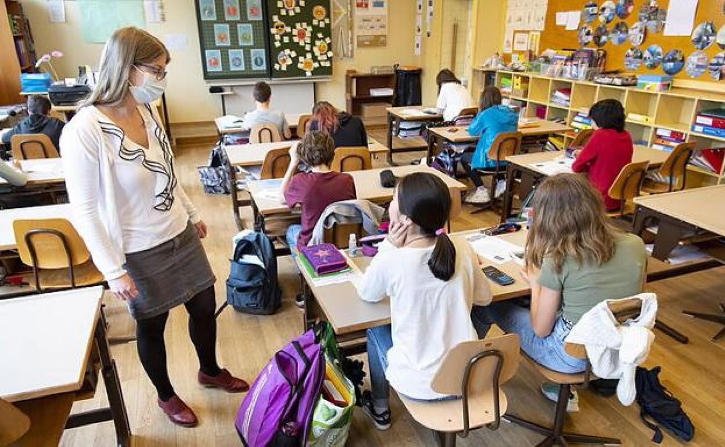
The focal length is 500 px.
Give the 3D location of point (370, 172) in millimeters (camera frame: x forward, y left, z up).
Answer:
(3625, -61, 367)

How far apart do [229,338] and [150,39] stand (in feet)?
5.74

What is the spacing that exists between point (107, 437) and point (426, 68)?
24.5 ft

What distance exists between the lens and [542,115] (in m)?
6.48

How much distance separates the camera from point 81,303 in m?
1.67

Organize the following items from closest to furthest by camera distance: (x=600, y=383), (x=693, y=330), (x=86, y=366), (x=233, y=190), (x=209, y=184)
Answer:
(x=86, y=366) → (x=600, y=383) → (x=693, y=330) → (x=233, y=190) → (x=209, y=184)

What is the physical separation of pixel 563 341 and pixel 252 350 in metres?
1.63

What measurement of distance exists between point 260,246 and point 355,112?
230 inches

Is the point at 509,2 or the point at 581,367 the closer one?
the point at 581,367

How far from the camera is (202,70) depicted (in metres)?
7.40

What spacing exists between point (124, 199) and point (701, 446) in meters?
2.48

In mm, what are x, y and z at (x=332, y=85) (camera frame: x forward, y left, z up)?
(8227, 500, 2270)

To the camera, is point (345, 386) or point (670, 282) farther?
point (670, 282)

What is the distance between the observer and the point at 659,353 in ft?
8.89

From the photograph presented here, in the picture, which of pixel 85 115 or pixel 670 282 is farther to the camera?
pixel 670 282

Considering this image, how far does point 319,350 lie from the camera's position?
1.89 meters

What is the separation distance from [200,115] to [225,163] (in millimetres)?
3000

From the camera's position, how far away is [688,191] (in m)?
2.91

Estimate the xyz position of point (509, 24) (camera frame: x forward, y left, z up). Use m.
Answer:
(7.07, -2.07, 2.81)

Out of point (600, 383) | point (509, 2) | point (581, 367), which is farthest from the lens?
point (509, 2)

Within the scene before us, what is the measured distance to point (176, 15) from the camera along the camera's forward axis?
23.2ft

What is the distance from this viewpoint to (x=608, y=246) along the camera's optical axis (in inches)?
66.7

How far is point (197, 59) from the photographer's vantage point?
7.36m
